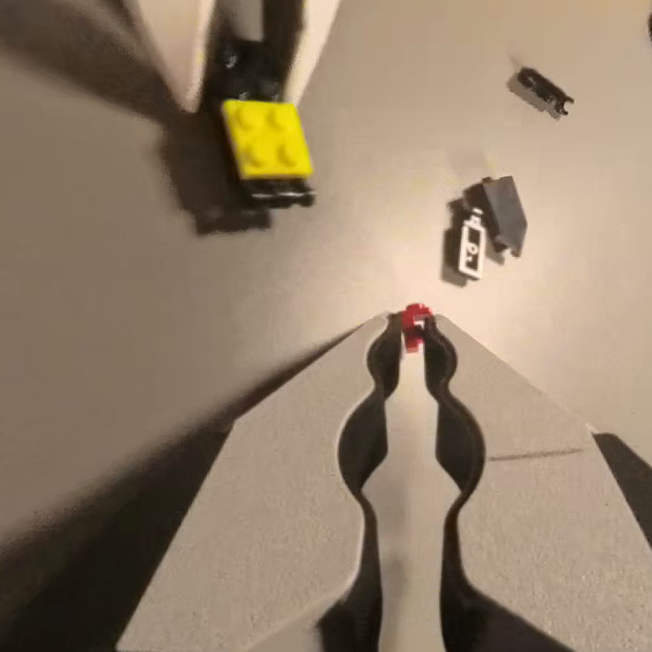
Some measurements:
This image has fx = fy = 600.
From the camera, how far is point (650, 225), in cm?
22.1

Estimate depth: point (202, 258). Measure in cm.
14.0

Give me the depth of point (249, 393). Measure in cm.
13.6

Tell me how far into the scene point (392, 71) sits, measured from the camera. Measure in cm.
18.0

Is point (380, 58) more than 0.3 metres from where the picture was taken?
No

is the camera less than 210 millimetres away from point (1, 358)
Yes

